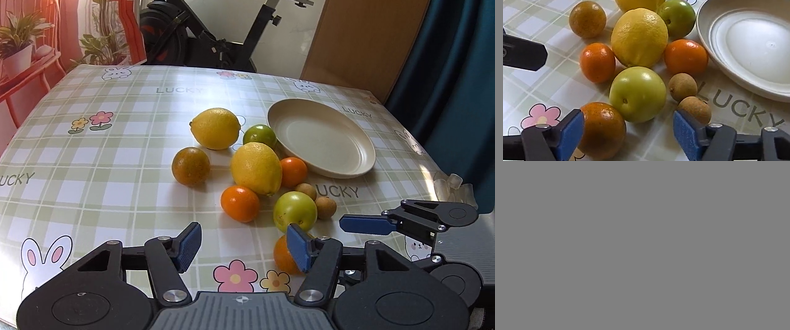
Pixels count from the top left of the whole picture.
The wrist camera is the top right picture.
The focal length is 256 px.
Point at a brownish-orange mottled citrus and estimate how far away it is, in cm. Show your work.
Pixel: (587, 19)
Edges: (574, 33), (601, 6)
Span in the image = √((601 - 574)² + (33 - 6)²) = 38 px
True span ≈ 4.2 cm
Depth = focal length · true span / span in the image = 256 · 4.2 / 38 = 28.3 cm
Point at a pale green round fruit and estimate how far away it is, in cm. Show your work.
Pixel: (637, 94)
Edges: (619, 73), (657, 115)
Span in the image = √((657 - 619)² + (115 - 73)²) = 57 px
True span ≈ 4.5 cm
Depth = focal length · true span / span in the image = 256 · 4.5 / 57 = 20.2 cm
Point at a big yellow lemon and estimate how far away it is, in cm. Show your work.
Pixel: (639, 42)
Edges: (613, 28), (664, 49)
Span in the image = √((664 - 613)² + (49 - 28)²) = 55 px
True span ≈ 5.3 cm
Depth = focal length · true span / span in the image = 256 · 5.3 / 55 = 24.7 cm
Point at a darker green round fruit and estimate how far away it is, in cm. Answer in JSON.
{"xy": [677, 17], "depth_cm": 26.5}
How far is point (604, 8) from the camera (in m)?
0.346
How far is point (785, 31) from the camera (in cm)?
28.6
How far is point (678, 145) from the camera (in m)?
0.194
